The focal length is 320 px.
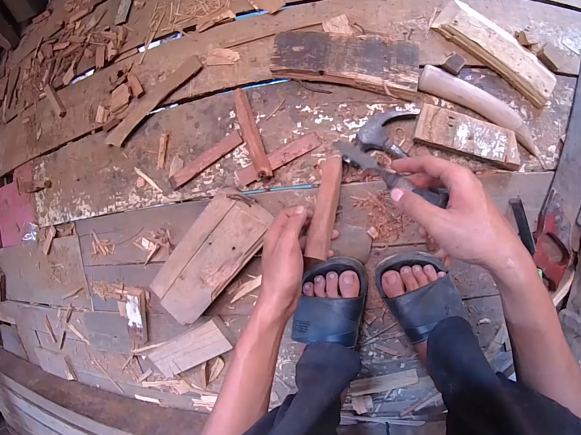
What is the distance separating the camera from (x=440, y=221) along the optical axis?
0.868 feet

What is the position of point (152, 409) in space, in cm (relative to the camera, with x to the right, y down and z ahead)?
(-35.1, 44.7, 61.7)

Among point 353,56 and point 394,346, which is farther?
point 394,346

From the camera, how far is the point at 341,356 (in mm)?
351

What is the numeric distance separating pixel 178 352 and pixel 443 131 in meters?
0.609

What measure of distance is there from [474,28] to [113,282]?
828 mm

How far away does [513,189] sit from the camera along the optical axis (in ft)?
1.384

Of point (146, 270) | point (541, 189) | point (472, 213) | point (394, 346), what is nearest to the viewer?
point (472, 213)

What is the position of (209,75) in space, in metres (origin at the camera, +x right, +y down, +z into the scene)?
(-0.149, -0.248, 0.513)

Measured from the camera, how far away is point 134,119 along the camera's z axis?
53.3 centimetres

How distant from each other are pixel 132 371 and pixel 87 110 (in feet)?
1.971

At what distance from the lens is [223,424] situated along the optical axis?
0.320 m

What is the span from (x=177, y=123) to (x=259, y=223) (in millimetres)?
244

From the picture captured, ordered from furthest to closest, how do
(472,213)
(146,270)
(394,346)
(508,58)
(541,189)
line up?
(146,270), (394,346), (541,189), (508,58), (472,213)

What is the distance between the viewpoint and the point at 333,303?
1.552 feet

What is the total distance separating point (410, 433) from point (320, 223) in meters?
0.447

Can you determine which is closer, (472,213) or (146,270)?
(472,213)

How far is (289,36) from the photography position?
0.440m

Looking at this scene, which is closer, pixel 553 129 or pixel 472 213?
pixel 472 213

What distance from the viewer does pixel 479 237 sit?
0.797ft

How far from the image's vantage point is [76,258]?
62.9cm

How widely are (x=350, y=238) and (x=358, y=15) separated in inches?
14.53

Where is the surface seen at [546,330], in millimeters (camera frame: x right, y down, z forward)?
(239, 108, 217)
